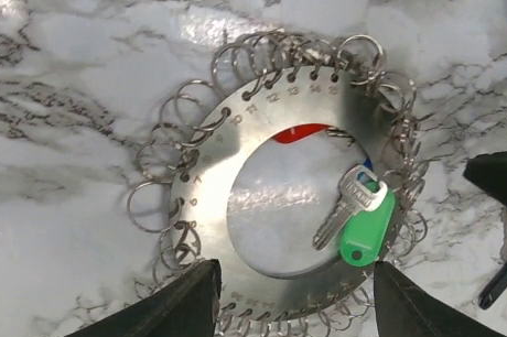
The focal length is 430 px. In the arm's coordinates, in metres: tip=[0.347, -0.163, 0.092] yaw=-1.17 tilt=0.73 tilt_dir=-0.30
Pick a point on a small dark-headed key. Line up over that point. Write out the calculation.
Small dark-headed key: pixel (500, 279)
Going straight down, the gripper lands at: (226, 213)
Error right in the picture ≈ 0.222 m
Error up in the picture ≈ -0.095 m
Picture right, in the arm's axes = (cos(yaw), sin(yaw)) = (cos(-1.17), sin(-1.17)) = (0.390, -0.921)
Picture up, in the arm's axes = (-sin(yaw), cos(yaw)) = (0.921, 0.390)
Move = error right * picture right + error up * picture up = 0.222 * (0.390, -0.921) + (-0.095) * (0.921, 0.390) = (-0.001, -0.242) m
New position = tip + move = (0.347, -0.163) + (-0.001, -0.242) = (0.346, -0.405) m
Distance to move = sqrt((-0.001)^2 + (-0.242)^2) = 0.242 m
Lined up already (within 0.02 m)? 0.242 >= 0.02, so no
